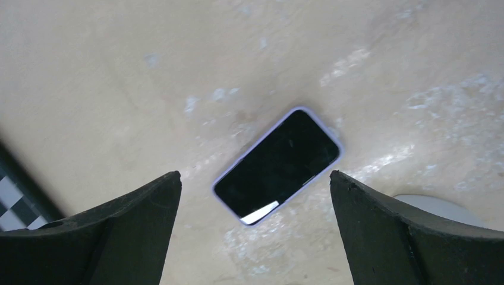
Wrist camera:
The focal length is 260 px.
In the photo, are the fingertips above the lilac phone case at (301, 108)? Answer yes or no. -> no
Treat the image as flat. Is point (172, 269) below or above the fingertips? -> below
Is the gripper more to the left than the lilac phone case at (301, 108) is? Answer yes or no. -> yes
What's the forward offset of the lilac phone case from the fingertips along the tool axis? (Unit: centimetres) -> 13
